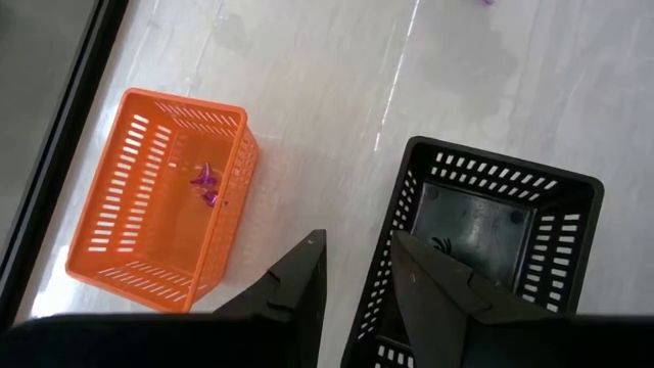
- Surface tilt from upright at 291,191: 90 deg
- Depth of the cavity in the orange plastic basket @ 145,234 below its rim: 0.056 meters
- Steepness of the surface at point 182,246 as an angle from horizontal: 0 deg
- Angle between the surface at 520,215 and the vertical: 87 deg
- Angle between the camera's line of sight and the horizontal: 74 deg
